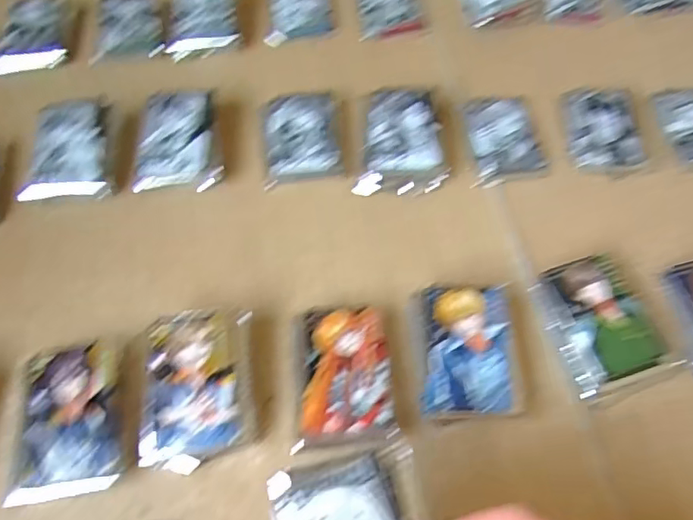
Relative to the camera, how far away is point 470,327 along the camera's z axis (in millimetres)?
382

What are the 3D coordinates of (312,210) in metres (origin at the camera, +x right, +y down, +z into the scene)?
(-0.027, -0.040, 0.472)

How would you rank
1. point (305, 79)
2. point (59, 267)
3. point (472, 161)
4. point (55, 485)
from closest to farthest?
point (55, 485), point (59, 267), point (472, 161), point (305, 79)

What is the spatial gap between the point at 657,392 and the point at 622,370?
2.7 cm

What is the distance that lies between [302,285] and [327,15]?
1.020ft

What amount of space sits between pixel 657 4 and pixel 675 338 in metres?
0.379

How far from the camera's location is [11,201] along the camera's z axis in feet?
1.524

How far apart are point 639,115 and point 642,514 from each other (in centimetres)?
34.4

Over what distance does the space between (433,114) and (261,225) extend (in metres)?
0.168

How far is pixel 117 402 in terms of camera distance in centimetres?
36.6

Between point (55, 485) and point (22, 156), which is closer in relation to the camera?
point (55, 485)

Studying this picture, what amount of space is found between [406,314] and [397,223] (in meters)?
0.084

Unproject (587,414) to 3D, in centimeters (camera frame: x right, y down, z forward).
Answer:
(15.6, 10.0, 37.8)

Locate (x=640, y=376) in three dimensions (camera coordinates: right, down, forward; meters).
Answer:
(0.195, 0.077, 0.388)

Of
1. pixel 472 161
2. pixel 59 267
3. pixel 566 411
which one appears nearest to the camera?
pixel 566 411

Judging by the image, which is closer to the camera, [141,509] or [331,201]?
[141,509]

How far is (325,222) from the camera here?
1.528ft

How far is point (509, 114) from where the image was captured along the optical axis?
20.24 inches

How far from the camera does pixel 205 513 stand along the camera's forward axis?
1.141 ft

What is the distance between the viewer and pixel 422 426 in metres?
0.376

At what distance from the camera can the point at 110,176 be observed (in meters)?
0.472

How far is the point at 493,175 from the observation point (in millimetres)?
485
